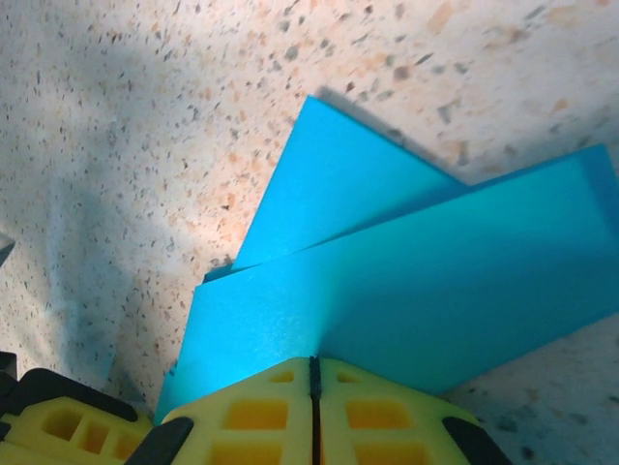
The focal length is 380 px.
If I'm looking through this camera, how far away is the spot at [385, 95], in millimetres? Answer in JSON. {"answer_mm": 79}
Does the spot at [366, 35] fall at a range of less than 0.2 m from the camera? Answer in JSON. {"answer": true}
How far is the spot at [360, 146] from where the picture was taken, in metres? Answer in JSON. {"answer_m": 0.080}
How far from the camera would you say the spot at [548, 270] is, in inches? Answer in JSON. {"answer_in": 2.5}
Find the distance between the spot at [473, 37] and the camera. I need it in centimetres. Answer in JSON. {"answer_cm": 6.8}
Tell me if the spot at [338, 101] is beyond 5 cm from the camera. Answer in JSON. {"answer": true}
